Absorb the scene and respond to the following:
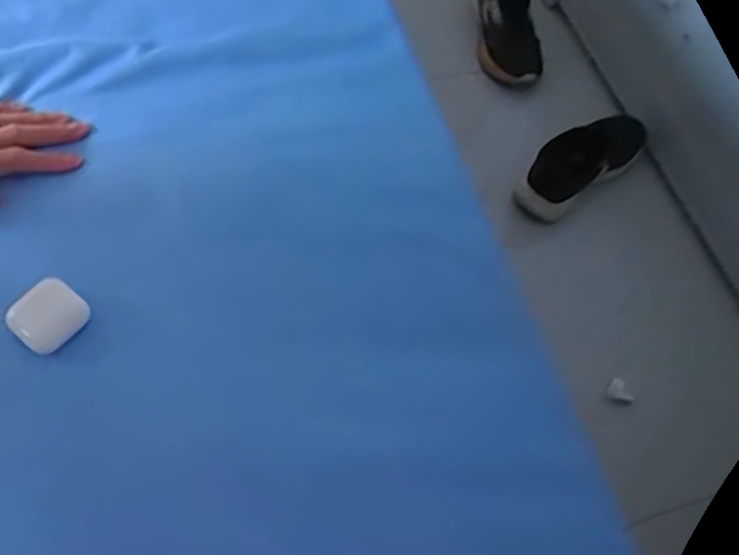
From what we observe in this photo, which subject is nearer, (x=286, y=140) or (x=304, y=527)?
(x=304, y=527)

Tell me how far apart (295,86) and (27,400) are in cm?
31.8

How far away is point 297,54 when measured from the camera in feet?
1.896

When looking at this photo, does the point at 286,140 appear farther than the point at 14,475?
Yes

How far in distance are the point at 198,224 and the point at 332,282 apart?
0.373 feet

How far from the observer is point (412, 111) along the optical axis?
1.712ft

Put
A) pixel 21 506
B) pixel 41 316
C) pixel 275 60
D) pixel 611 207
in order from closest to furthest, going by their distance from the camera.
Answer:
pixel 21 506 < pixel 41 316 < pixel 275 60 < pixel 611 207

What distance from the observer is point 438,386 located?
429 millimetres

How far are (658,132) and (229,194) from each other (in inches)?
34.47

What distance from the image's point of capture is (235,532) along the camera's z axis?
400mm

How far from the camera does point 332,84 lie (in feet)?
1.815

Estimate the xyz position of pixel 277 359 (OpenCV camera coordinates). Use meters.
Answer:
(-0.063, 0.056, 0.447)

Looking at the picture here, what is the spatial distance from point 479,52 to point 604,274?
1.710 ft

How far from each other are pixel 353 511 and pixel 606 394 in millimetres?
651

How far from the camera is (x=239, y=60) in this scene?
582 mm

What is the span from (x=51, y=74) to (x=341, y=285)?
1.038 feet

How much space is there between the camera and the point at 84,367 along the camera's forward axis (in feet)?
1.444

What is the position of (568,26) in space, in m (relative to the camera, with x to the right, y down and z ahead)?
(0.445, -0.561, 1.465)

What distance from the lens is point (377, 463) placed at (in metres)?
0.410

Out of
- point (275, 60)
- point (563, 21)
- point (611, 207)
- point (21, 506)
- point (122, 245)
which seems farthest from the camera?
point (563, 21)

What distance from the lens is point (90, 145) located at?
1.735ft

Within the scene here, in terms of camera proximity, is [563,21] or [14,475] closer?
[14,475]

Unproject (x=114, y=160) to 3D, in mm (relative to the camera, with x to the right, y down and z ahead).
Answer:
(-203, -93, 522)
